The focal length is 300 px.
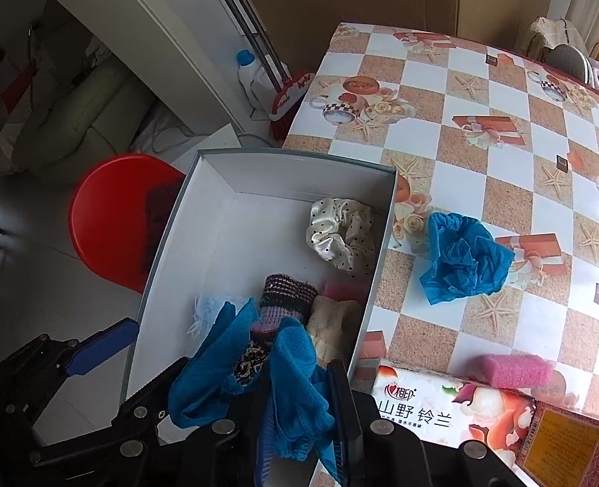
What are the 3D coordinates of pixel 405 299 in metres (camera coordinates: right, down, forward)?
(0.110, 0.055, 0.297)

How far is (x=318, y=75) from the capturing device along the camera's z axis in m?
0.425

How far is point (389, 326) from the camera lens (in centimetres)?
29.2

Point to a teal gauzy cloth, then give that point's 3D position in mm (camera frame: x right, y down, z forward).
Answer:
[296, 387], at (-1, 47, 91)

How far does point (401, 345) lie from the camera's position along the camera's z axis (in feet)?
0.927

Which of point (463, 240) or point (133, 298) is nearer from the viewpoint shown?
point (463, 240)

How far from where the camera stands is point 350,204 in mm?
316

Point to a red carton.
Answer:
(590,457)

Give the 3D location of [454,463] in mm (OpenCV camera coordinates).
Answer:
(42, 56, 57)

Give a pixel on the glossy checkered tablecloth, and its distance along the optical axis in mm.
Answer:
(522, 150), 308 mm

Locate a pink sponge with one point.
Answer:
(512, 371)

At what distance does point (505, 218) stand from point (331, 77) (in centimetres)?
31.4

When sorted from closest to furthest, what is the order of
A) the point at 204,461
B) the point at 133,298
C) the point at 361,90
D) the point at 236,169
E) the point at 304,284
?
the point at 204,461, the point at 304,284, the point at 236,169, the point at 361,90, the point at 133,298

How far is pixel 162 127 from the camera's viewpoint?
1.339 meters

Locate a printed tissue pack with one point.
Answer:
(444, 412)

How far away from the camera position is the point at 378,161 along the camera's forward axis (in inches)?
13.94

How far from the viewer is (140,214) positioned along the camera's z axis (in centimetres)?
67.4

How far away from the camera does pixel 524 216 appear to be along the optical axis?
28.5 centimetres

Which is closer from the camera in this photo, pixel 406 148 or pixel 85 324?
pixel 406 148

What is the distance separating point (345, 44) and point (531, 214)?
15.27 inches

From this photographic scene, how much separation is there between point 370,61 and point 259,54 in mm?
469

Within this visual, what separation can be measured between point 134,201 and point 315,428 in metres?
0.719
